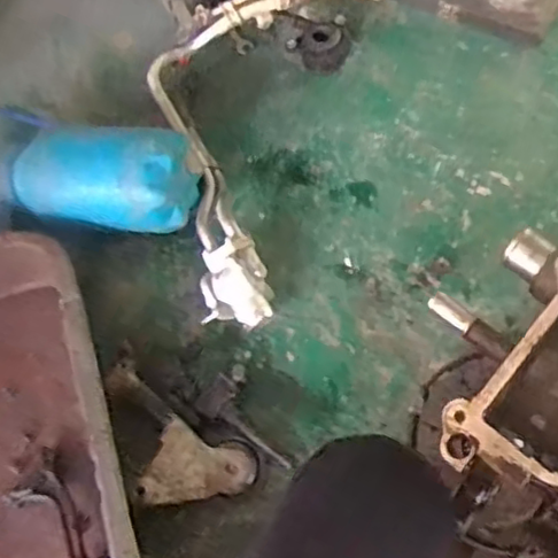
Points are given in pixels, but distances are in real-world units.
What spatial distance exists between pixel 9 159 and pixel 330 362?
499 mm

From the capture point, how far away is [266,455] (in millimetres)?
878

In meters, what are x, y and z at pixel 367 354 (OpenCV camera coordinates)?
(0.118, 0.095, 0.938)

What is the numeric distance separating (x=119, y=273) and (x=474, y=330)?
0.590 metres

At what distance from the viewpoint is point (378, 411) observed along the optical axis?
3.019ft

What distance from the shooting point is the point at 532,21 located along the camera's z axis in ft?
3.769

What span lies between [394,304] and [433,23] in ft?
1.620

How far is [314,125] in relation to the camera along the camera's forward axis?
109.0cm

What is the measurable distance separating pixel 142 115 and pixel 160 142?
275 millimetres

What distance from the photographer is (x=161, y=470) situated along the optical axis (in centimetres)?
82.0

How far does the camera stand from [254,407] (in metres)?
0.871

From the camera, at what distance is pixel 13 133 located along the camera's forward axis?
1.147m

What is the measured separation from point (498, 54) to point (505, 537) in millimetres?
743

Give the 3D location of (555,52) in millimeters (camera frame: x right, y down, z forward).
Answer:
(447, -367, 1127)

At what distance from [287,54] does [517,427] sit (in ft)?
2.799

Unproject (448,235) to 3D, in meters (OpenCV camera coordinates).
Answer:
(0.240, -0.061, 1.006)

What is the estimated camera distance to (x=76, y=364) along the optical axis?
827mm

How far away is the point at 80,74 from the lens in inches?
44.58
